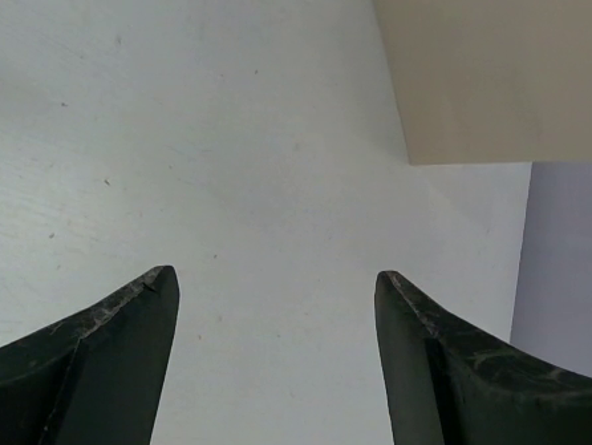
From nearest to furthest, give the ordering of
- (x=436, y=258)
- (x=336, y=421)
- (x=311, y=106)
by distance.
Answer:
(x=311, y=106), (x=336, y=421), (x=436, y=258)

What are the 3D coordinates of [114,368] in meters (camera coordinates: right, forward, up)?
(-0.035, 0.099, -0.028)

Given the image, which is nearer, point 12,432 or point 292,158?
point 12,432

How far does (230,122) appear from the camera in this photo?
367mm

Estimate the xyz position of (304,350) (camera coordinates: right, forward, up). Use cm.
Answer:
(0.7, 44.0, -10.7)

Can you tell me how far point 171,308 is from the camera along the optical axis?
5.72 inches

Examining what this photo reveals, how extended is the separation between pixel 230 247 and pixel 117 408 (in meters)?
0.272

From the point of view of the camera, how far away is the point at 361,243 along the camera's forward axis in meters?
0.501

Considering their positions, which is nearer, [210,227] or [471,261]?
[210,227]

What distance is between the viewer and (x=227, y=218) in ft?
1.208

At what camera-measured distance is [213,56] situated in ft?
1.159

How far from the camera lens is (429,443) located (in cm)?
9.0

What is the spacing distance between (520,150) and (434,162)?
0.091 m

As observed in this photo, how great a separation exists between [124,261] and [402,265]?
339mm

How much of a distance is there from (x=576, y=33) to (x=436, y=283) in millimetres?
316

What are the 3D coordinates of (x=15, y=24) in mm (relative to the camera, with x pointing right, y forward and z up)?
(-139, 255, 98)

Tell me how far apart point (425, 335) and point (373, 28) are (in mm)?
462

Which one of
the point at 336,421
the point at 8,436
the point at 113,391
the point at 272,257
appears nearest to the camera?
the point at 8,436

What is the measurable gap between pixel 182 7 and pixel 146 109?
7.4 centimetres

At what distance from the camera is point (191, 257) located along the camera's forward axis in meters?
0.345

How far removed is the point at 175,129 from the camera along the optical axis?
0.332m

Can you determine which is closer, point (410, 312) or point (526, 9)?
point (410, 312)

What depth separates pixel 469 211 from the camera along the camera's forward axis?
700mm
